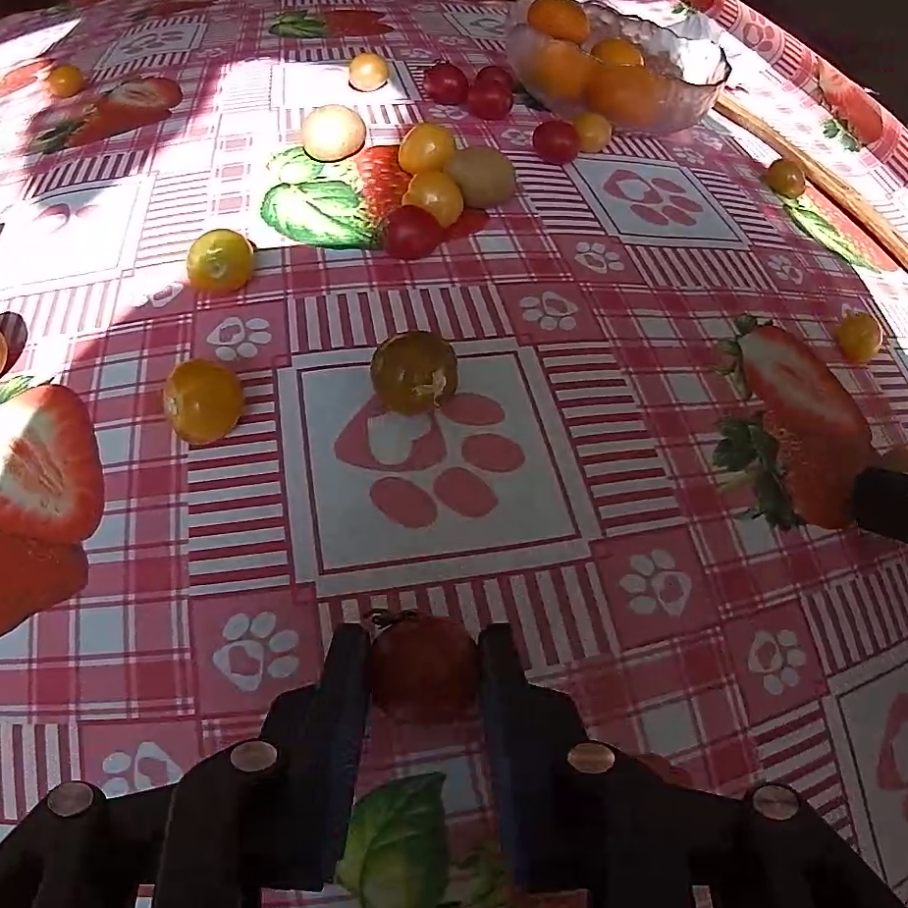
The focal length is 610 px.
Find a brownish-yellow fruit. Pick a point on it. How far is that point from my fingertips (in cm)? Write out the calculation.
Where the fingertips would meet: pixel (422, 644), depth ≈ 13.1 cm
Brownish-yellow fruit: pixel (414, 371), depth ≈ 14.7 cm
Ahead = object depth - fingertip depth = 14.7 - 13.1 = 1.6 cm
Right of the fingertips ≈ -0.2 cm
Down from the fingertips ≈ -6.3 cm
Distance = sqrt(ahead^2 + right^2 + down^2) = sqrt(1.6^2 + (-0.2)^2 + (-6.3)^2) = 6.5 cm
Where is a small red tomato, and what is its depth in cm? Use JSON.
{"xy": [424, 667], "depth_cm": 11.3}
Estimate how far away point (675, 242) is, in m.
0.22
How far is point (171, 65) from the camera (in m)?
0.28
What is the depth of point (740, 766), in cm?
12.0
